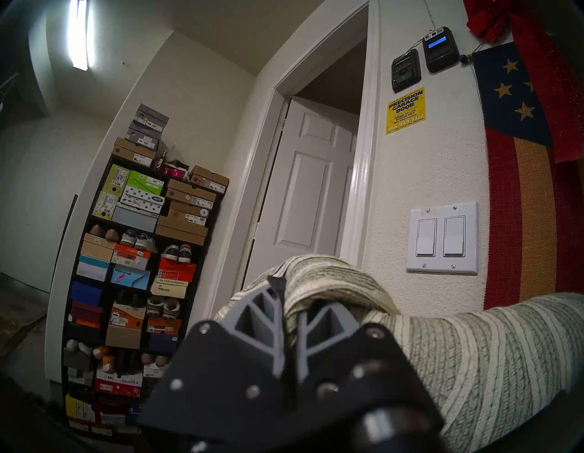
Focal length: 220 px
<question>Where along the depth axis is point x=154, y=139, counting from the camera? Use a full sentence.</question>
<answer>The depth at point x=154, y=139 is 130.2 centimetres.</answer>
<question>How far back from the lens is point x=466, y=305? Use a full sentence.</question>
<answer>The range from the camera to point x=466, y=305 is 28.9 centimetres.</answer>
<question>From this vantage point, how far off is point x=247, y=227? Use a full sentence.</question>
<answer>The distance from the camera to point x=247, y=227 is 123.9 centimetres.</answer>
